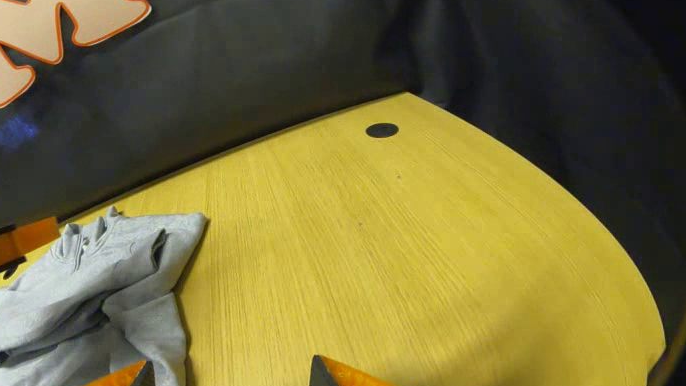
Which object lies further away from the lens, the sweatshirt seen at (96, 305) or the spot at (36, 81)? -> The spot at (36, 81)
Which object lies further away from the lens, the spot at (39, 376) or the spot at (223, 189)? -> The spot at (223, 189)
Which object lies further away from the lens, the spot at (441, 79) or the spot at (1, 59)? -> The spot at (441, 79)
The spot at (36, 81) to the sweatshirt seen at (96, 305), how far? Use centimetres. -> 49.3cm
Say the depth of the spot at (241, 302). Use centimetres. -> 30.3cm
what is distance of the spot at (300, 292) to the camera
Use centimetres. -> 30.4cm
